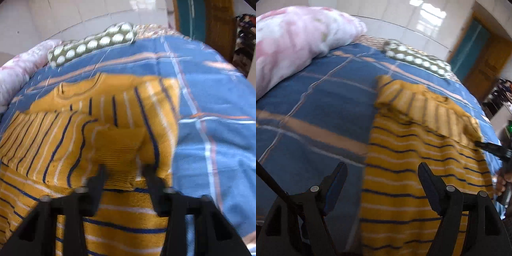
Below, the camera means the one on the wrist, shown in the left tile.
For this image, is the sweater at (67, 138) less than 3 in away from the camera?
No
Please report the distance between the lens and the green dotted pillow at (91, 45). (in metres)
About 0.390 m.
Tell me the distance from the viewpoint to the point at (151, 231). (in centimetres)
Looks like 7.6 cm.
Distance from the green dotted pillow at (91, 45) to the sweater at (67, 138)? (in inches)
16.8 in or so.
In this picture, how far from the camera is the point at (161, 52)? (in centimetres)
The point at (161, 52) sits about 28.4 cm away.
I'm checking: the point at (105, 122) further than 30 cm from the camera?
No
